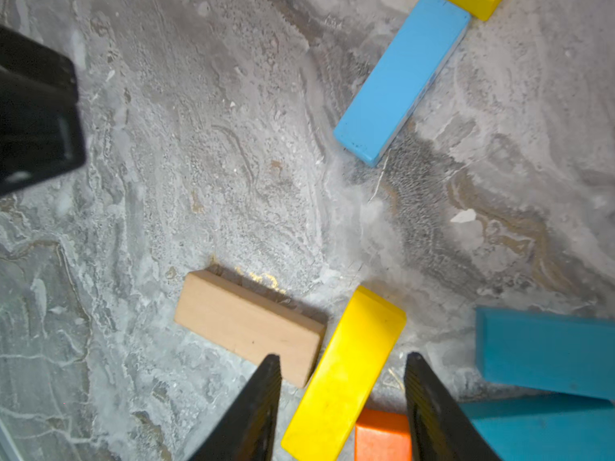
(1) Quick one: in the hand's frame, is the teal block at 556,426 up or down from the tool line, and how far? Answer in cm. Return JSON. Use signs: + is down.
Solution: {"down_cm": 4.6}
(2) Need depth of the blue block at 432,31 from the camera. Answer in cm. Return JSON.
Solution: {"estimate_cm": 14.2}
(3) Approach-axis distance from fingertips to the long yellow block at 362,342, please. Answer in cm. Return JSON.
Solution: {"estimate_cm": 3.5}
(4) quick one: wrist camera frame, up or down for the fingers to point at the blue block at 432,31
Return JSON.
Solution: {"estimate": "up"}
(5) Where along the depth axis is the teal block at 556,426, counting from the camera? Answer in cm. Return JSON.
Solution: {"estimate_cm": 12.2}
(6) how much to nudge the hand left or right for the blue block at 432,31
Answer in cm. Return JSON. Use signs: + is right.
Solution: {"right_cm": 4.4}
